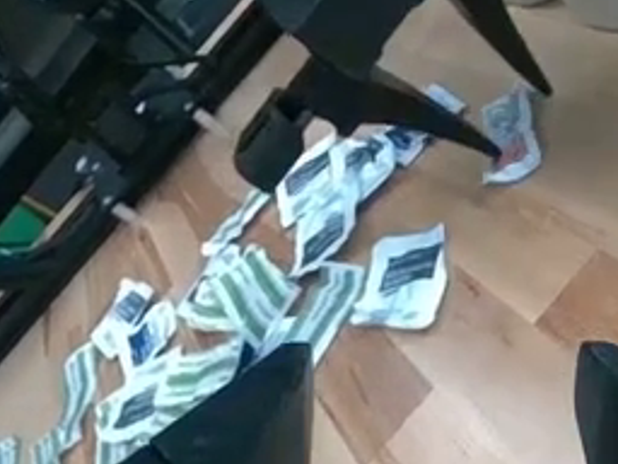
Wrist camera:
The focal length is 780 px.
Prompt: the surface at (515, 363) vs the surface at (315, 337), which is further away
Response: the surface at (315, 337)

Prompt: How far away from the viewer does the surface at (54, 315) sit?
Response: about 69.6 centimetres

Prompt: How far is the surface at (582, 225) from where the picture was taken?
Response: about 29.9 centimetres

